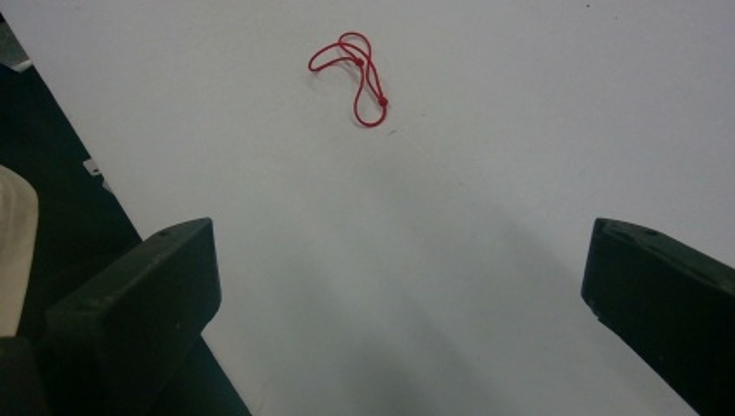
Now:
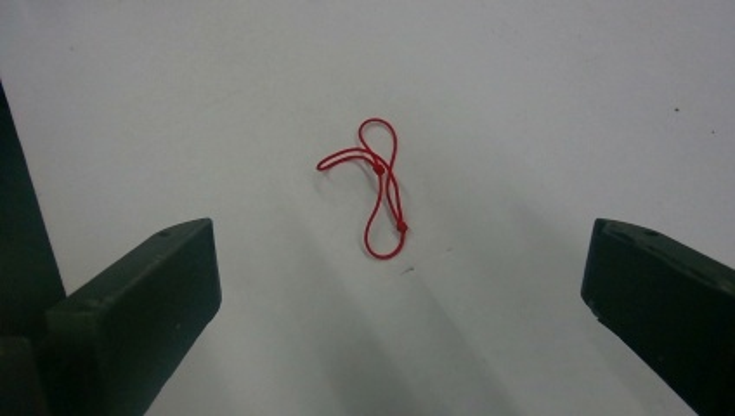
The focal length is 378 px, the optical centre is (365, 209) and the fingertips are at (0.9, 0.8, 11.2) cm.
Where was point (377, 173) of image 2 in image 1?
[358, 66]
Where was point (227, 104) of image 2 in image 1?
[225, 36]
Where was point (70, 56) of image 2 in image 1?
[76, 14]
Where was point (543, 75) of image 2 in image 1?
out of view
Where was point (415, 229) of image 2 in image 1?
[393, 104]
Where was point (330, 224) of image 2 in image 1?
[324, 108]
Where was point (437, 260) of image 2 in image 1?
[414, 122]
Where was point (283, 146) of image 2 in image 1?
[277, 59]
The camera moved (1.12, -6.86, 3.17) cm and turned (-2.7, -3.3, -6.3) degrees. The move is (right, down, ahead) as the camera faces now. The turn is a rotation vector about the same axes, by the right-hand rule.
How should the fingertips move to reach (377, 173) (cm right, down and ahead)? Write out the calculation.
In image 1: (358, 66)
Lens distortion: small
Without the rotation = (358, 66) rotated by (2.7, 3.3, 6.3) degrees = (397, 46)
Shift in y = 46 - 173 = -127 px
Pixels from centre = 46 - 209 = -163 px
Depth = (focal length * move down - pixels from centre * move ahead) / shift = (378 * (-6.86) - (-163) * 3.17) / (-127) = (-2593.08 - (-516.71)) / (-127) = -2076.37 / (-127) = 16.3 cm
Right of the camera = (x - centre x) * depth / focal length = (377 - 365) * 16.3 / 378 = 0.5 cm
Down from the camera = (y - centre y) * depth / focal length = (173 - 209) * 16.3 / 378 = -1.6 cm
Offset = (right, down, depth) - fingertips = (0.5, -1.6, 16.3) - (0.9, 0.8, 11.2) = (-0.4, -2.4, 5.1) cm
Between the fingers? no
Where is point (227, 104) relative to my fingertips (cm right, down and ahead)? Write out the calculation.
In image 1: (225, 36)
Lens distortion: small
Without the rotation = (225, 36) rotated by (2.7, 3.3, 6.3) degrees = (267, 4)
Shift in y = 4 - 104 = -100 px
Pixels from centre = 4 - 209 = -205 px
Depth = (focal length * move down - pixels from centre * move ahead) / shift = (378 * (-6.86) - (-205) * 3.17) / (-100) = (-2593.08 - (-649.85)) / (-100) = -1943.23 / (-100) = 19.4 cm
Right of the camera = (x - centre x) * depth / focal length = (227 - 365) * 19.4 / 378 = -7.1 cm
Down from the camera = (y - centre y) * depth / focal length = (104 - 209) * 19.4 / 378 = -5.4 cm
Offset = (right, down, depth) - fingertips = (-7.1, -5.4, 19.4) - (0.9, 0.8, 11.2) = (-8.0, -6.2, 8.2) cm
Between the fingers? no
